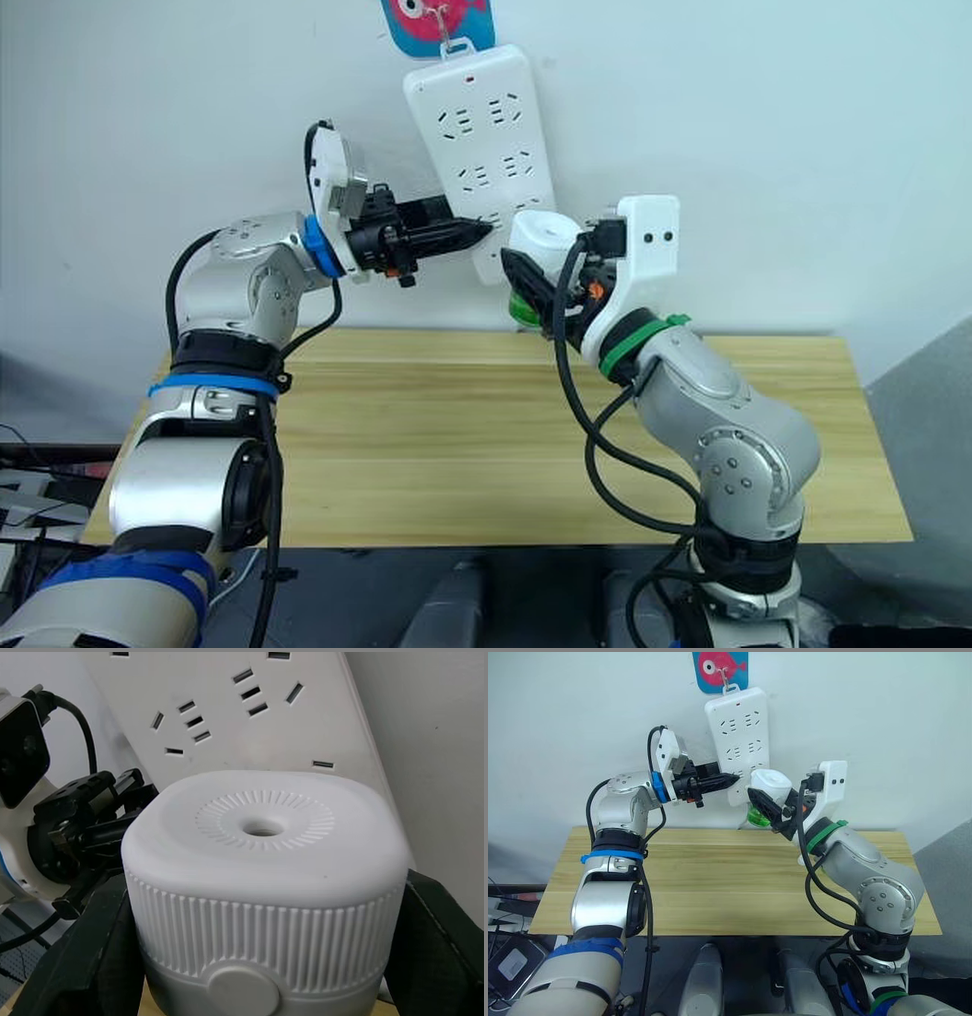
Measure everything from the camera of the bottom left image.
Input: Distance of the mosquito repellent heater at (266, 899) from the lens?
A) 0.017 metres
B) 0.032 metres
C) 0.058 metres
Output: C) 0.058 metres
Input: What's the depth to pixel (447, 799)?
A) 0.788 metres
B) 0.198 metres
C) 0.395 metres
Output: B) 0.198 metres
Input: Which is further into the scene, pixel (221, 745) or pixel (50, 840)?
A) pixel (221, 745)
B) pixel (50, 840)
Output: B) pixel (50, 840)
Input: Where along the depth axis is pixel (134, 869), counting from the camera?
A) 0.065 metres
B) 0.109 metres
C) 0.308 metres
D) 0.183 metres
Output: A) 0.065 metres
Input: Estimate depth: pixel (204, 965).
A) 0.066 metres
B) 0.047 metres
Output: A) 0.066 metres
